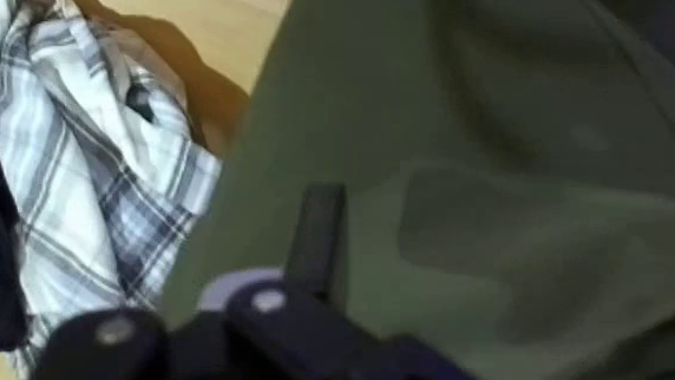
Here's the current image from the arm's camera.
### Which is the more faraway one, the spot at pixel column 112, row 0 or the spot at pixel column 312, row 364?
spot at pixel column 112, row 0

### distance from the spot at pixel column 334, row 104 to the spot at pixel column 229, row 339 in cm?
8.4

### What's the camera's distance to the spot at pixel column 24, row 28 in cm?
59.9

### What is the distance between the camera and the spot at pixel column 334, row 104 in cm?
19.0

